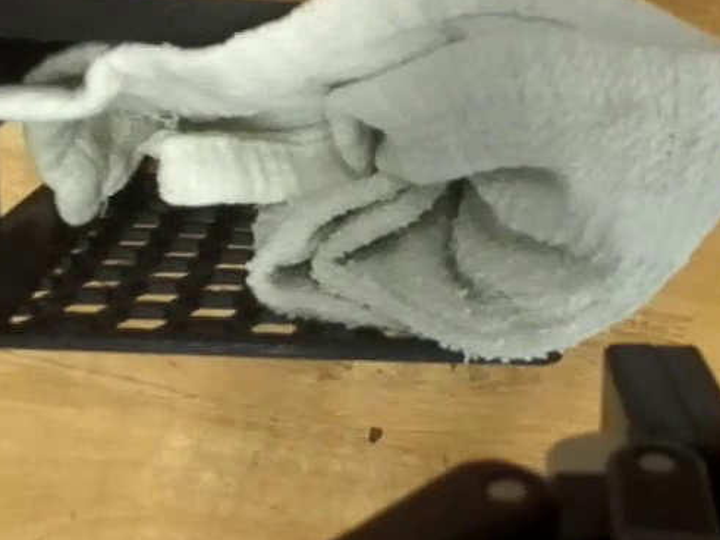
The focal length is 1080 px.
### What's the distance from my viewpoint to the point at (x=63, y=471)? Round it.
Approx. 0.40 meters

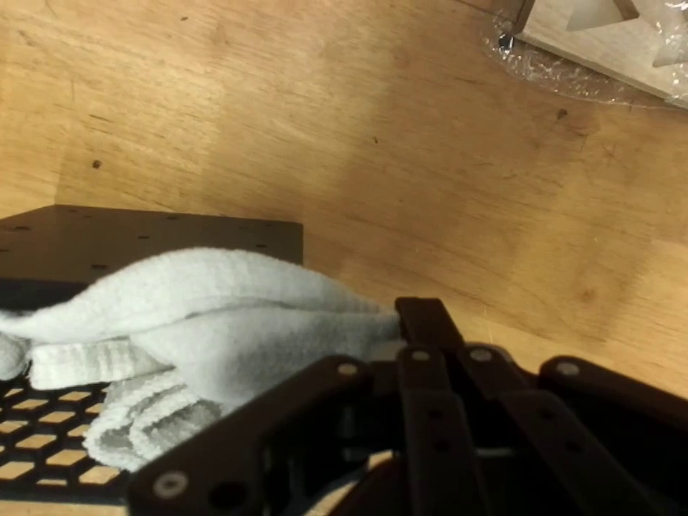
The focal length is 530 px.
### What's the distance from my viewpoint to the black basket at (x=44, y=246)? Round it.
Approx. 0.19 meters

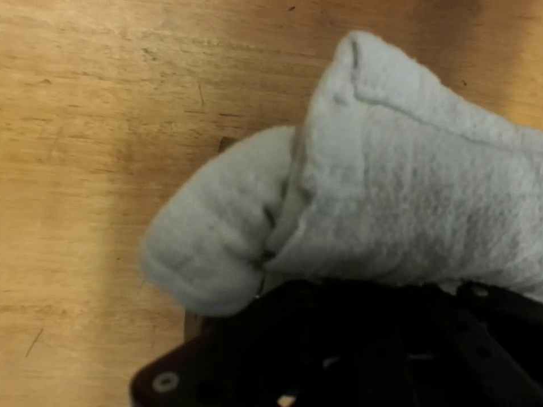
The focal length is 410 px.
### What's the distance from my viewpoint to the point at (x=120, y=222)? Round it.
Approx. 0.23 meters

